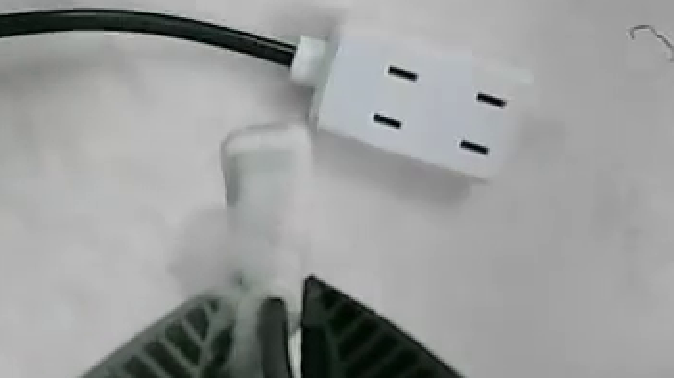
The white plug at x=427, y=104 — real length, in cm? Approximately 6.1 cm
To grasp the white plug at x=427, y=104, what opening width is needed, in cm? Approximately 2.8 cm
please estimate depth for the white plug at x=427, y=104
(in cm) Approximately 22.2 cm
